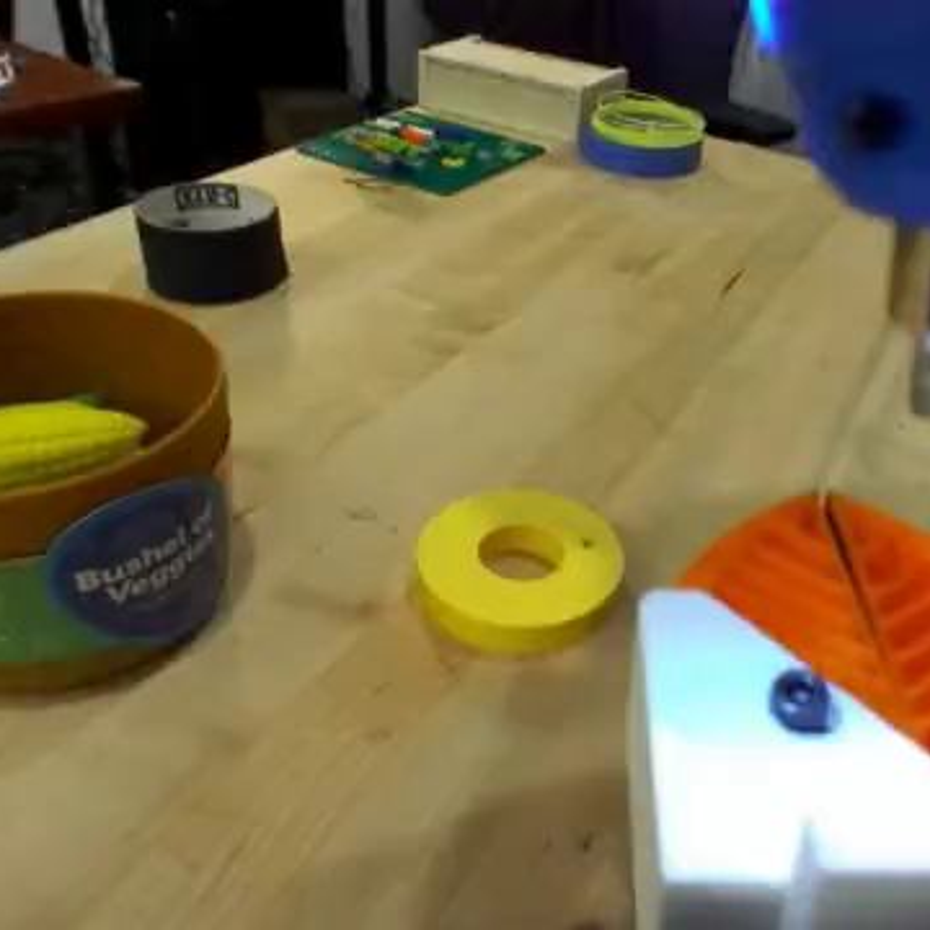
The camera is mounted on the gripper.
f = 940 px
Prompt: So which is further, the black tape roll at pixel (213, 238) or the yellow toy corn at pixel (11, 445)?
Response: the black tape roll

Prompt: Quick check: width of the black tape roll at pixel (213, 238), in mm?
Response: 82 mm

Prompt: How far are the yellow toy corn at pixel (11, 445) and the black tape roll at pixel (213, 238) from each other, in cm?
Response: 26.0 cm

